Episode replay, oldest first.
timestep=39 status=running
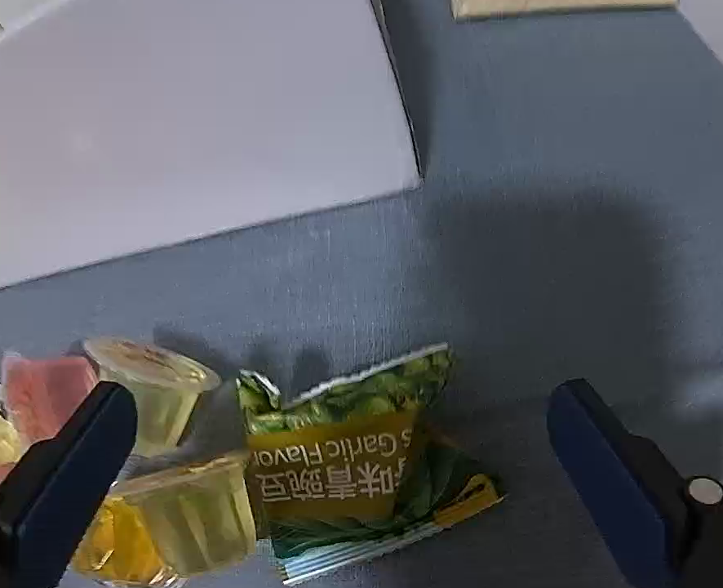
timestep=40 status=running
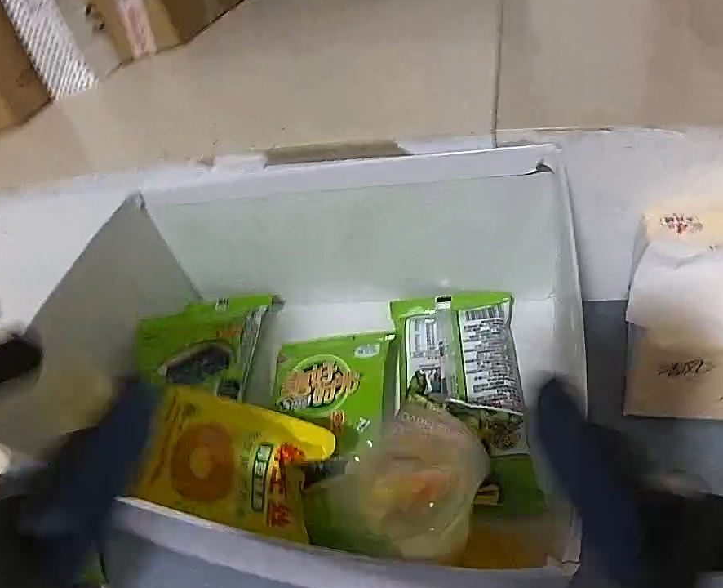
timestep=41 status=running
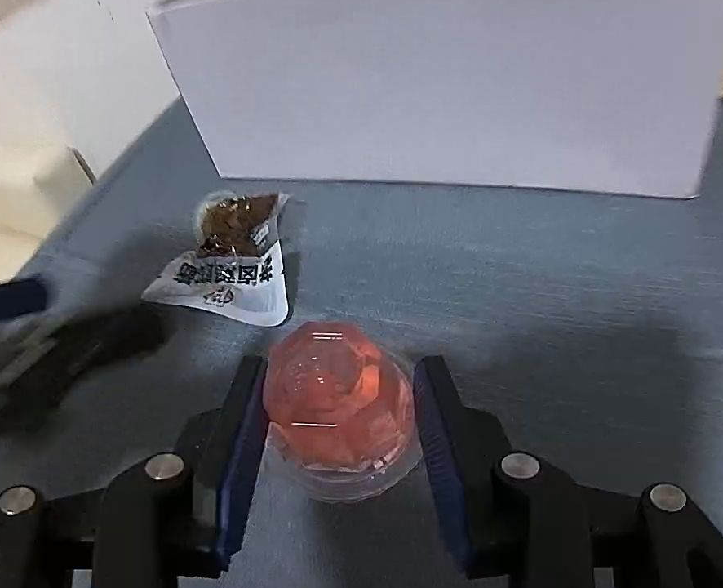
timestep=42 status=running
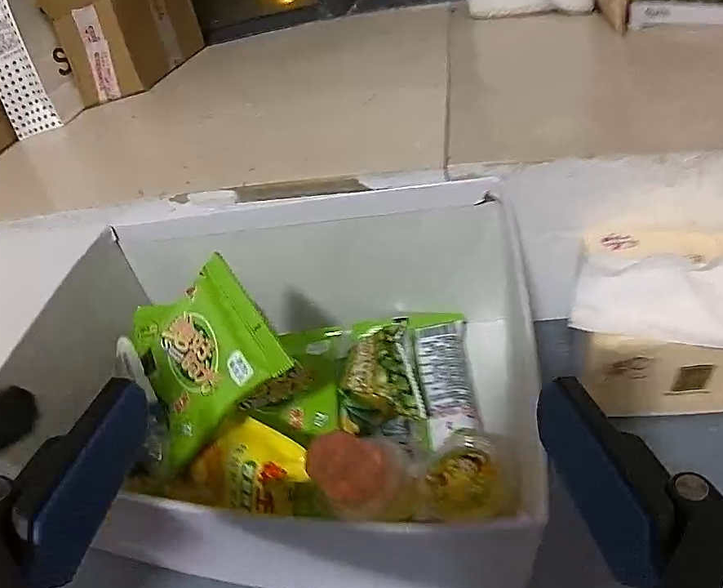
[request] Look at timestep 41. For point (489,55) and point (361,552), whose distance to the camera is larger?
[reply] point (489,55)
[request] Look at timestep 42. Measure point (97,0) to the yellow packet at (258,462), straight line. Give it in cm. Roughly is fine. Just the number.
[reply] 63
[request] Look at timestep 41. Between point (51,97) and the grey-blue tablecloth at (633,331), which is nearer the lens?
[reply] grey-blue tablecloth at (633,331)
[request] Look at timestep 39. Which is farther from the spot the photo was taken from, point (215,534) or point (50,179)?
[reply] point (50,179)
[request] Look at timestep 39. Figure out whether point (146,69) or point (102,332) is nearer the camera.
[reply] point (146,69)
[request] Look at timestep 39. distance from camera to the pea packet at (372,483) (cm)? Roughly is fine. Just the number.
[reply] 12
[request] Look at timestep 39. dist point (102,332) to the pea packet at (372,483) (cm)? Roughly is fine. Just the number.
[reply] 14
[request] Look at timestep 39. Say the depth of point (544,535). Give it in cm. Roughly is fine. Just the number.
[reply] 12
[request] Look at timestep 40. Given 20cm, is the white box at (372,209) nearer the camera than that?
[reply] Nope
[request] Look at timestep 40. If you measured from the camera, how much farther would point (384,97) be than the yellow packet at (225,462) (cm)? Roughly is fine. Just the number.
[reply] 5
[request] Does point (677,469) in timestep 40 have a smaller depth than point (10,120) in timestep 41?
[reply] Yep
